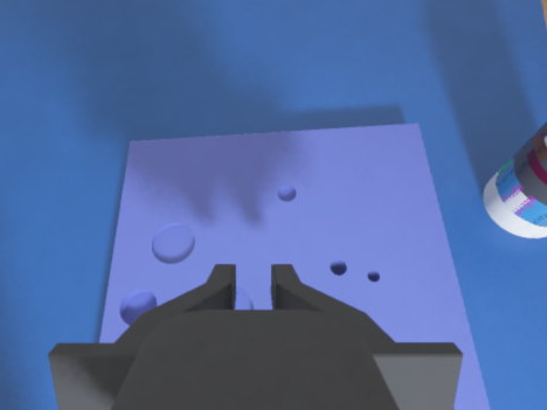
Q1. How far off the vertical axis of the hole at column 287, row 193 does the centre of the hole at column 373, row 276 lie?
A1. 2.7 inches

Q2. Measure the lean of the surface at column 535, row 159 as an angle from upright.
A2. 0 degrees

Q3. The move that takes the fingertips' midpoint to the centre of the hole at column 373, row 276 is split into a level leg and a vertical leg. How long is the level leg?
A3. 2.4 inches

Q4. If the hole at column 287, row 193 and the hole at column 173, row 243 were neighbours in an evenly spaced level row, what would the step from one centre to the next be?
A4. 2.9 inches

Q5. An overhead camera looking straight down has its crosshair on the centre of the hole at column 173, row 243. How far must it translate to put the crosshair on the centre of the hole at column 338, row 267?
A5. 3.7 inches

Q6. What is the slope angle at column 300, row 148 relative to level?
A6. 0 degrees

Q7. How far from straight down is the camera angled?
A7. 27 degrees

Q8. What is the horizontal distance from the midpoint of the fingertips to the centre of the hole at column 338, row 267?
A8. 1.8 inches

